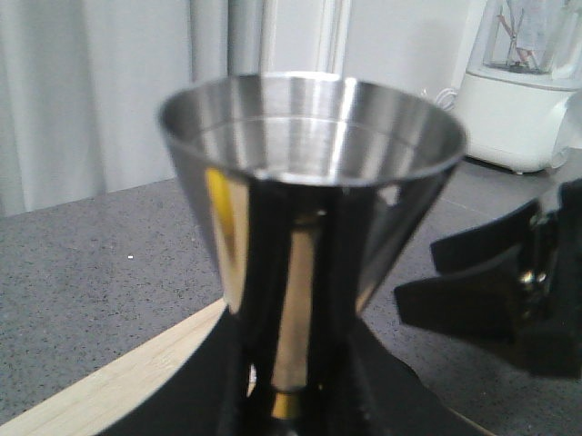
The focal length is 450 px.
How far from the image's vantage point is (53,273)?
0.449 meters

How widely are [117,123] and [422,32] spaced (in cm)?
72.3

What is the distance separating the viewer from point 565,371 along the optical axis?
0.186 m

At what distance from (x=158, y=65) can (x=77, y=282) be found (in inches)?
12.46

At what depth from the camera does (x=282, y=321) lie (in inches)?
2.87

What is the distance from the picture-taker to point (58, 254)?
1.569ft

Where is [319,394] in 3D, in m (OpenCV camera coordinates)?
(0.004, 0.031, 0.072)

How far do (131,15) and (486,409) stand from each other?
1.890ft

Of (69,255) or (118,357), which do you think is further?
(69,255)

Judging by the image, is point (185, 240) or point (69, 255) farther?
point (185, 240)

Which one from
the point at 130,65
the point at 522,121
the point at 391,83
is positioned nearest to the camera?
the point at 130,65

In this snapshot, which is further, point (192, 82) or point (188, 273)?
point (192, 82)

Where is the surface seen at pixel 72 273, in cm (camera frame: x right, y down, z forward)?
(-21.9, 7.4, 45.2)

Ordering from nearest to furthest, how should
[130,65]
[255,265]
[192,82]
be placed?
[255,265]
[130,65]
[192,82]

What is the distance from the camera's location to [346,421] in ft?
0.213

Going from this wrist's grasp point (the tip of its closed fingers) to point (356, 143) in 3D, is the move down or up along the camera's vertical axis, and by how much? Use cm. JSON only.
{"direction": "up", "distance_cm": 4.6}

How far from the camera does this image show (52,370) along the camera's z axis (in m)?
0.341

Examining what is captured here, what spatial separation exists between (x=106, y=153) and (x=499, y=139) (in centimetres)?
68.2

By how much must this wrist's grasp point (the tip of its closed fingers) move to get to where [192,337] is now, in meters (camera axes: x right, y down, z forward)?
(-0.079, 0.078, 0.245)

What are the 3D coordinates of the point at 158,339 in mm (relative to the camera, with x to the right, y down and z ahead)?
(-105, 110, 356)

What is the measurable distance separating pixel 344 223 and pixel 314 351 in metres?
0.031

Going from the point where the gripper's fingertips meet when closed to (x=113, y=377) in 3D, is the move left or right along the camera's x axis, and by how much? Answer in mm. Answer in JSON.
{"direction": "left", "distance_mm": 125}

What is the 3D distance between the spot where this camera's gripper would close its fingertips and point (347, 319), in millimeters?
44

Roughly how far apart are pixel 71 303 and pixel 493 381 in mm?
373

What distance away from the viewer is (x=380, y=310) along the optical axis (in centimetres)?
44.6

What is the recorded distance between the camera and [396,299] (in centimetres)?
25.5

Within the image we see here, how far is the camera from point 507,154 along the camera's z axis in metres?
0.840
